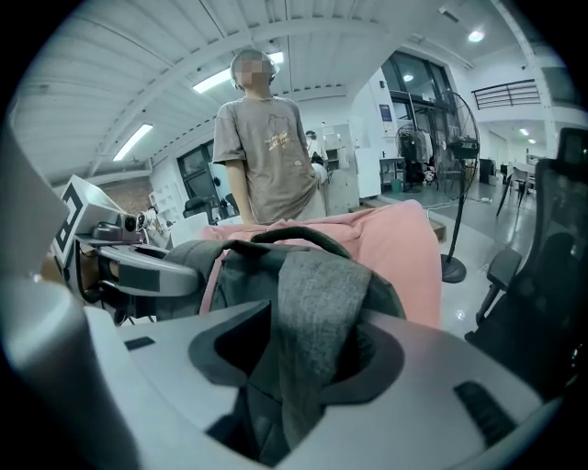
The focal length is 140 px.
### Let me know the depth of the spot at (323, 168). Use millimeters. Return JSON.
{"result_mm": 1953}

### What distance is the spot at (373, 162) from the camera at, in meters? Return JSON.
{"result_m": 2.576}

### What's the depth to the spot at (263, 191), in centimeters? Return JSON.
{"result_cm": 57.5}

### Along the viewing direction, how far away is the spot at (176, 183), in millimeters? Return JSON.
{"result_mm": 3128}

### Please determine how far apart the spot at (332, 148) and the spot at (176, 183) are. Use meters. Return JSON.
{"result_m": 4.217}

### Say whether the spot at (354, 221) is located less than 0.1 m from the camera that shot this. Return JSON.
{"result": false}

